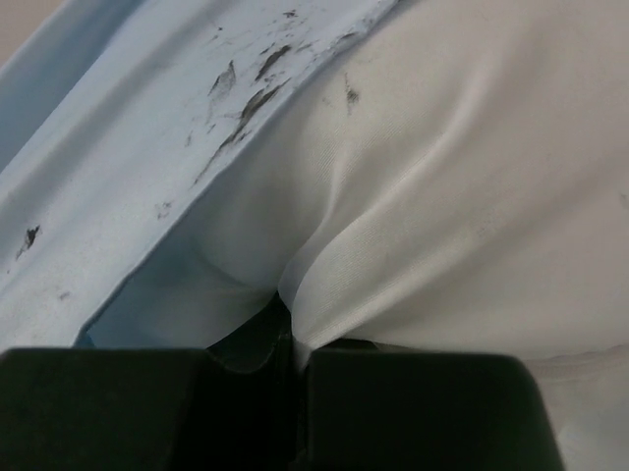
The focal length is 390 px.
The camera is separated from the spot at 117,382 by 3.2 centimeters.
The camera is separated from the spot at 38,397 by 3.1 centimeters.
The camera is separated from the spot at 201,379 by 3.4 centimeters.
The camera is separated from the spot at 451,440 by 2.9 centimeters.
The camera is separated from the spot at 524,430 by 2.9 centimeters.
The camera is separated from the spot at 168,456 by 2.8 centimeters.
